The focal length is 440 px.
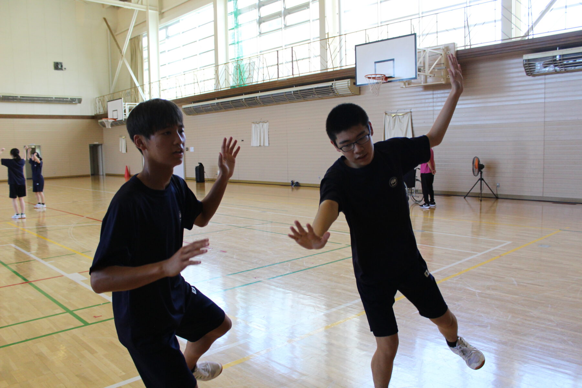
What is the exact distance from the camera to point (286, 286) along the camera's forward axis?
5.05 m

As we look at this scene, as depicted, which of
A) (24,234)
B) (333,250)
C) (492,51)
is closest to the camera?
(333,250)

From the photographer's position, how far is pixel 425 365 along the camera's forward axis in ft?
10.1

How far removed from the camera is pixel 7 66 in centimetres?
2442

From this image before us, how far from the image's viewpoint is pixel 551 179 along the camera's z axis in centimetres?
1133

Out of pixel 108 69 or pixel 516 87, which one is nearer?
pixel 516 87

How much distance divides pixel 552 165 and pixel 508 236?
5.16 metres

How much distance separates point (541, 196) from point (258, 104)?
11135 mm

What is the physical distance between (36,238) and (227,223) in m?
3.68

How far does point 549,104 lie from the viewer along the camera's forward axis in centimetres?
1115

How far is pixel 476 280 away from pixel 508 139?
324 inches

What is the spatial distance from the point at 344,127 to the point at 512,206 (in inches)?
393

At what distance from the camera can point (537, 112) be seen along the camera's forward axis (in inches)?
446

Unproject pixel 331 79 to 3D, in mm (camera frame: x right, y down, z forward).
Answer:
(1414, -4005, 15219)

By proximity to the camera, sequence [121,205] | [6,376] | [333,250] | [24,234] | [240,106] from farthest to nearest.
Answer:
[240,106], [24,234], [333,250], [6,376], [121,205]

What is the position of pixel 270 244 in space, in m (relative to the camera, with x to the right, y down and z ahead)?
(-0.34, 0.85, 7.32)

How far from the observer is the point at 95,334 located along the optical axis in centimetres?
383

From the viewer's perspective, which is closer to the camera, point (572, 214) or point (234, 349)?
point (234, 349)

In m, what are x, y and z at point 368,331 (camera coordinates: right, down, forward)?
(0.66, 1.17, 3.73)

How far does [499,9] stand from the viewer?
39.0 ft

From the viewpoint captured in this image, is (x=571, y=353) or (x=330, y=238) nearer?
(x=571, y=353)

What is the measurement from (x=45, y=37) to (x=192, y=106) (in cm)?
1158

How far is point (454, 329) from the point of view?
2537 mm
